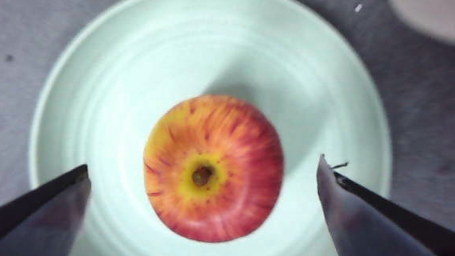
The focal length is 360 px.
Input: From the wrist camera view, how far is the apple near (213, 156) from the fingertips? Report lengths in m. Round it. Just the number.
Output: 0.02
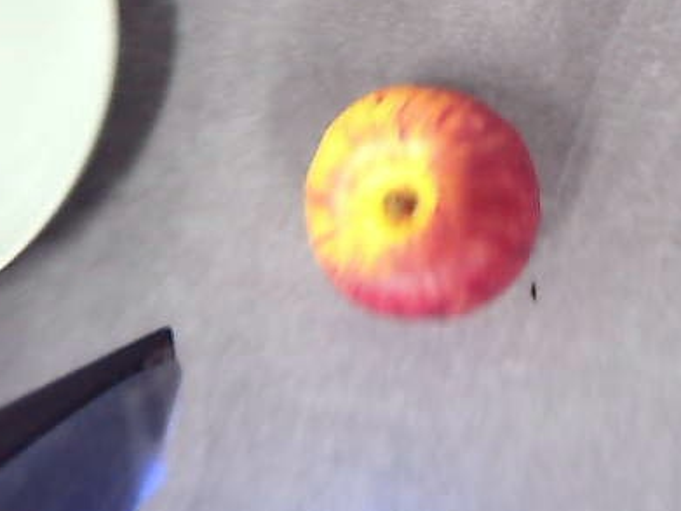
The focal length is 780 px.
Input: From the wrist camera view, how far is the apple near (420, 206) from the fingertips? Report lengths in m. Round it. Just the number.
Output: 0.09
